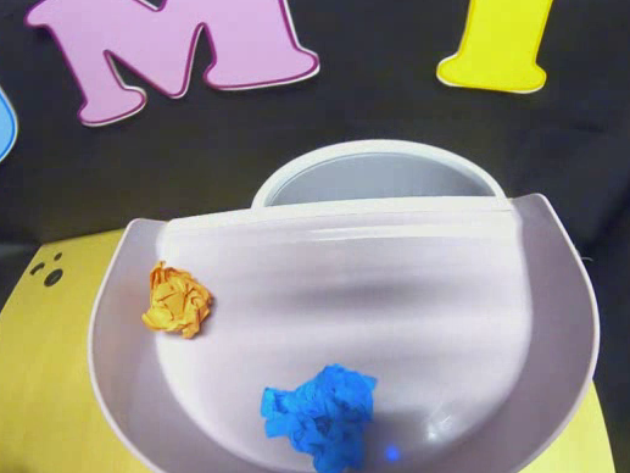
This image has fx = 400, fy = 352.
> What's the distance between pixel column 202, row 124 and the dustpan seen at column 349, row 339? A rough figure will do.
approximately 0.45 m
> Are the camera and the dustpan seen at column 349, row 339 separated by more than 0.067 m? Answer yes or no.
yes
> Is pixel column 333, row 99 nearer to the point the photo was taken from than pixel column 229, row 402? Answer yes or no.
no
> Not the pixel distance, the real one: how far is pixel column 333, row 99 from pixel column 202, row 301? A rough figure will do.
approximately 0.40 m
